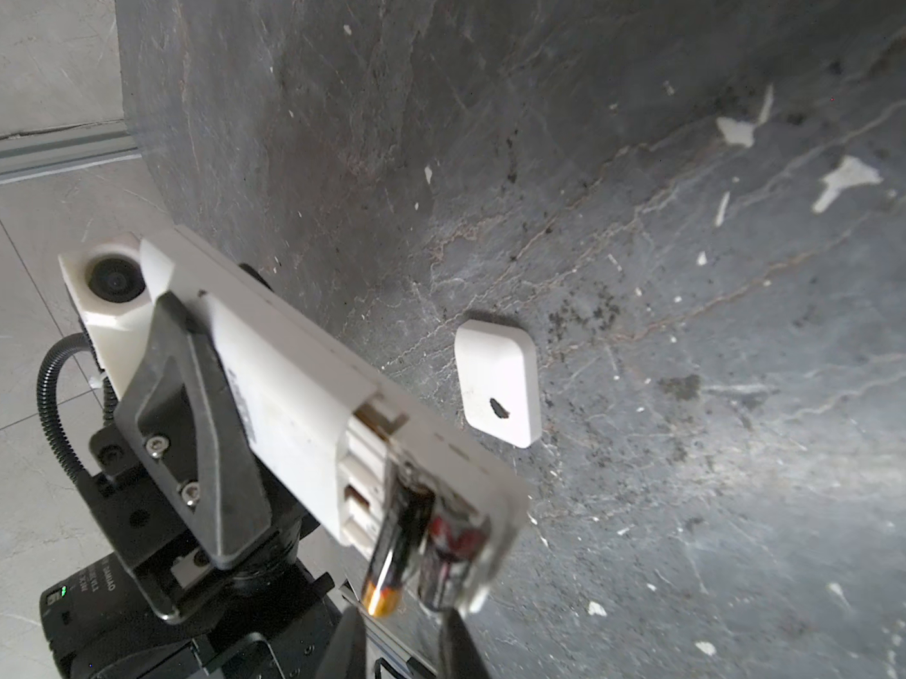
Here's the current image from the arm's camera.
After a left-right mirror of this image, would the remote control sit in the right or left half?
right
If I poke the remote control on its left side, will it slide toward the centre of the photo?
yes
